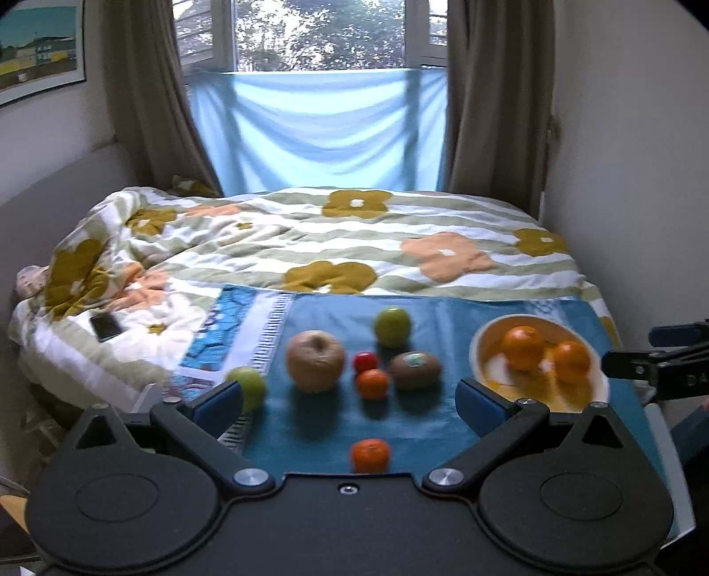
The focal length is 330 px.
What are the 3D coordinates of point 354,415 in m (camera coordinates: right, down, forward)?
(0.006, 0.124, 0.365)

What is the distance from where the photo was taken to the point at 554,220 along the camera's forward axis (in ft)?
4.303

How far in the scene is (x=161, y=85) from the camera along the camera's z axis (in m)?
1.189

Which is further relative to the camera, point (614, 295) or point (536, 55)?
point (536, 55)

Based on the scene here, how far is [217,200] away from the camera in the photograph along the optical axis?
1373mm

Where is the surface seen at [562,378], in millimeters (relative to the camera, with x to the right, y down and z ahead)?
(281, 94, 366)

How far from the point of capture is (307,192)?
1.382m

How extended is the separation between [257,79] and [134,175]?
2.741 ft

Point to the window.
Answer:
(319, 33)

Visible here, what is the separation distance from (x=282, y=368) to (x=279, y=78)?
5.084 feet

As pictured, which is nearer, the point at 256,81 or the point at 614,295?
the point at 614,295

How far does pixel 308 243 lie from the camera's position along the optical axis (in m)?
1.096

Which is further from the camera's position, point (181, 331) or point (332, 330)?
point (181, 331)

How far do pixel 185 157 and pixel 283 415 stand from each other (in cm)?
169.3

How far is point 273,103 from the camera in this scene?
1.421 m

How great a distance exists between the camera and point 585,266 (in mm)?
1093

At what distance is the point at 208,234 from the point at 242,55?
1.027 m

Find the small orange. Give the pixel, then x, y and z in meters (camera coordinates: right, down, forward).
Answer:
(371, 455), at (0.021, 0.143, 0.297)

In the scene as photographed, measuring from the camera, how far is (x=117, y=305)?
843 millimetres
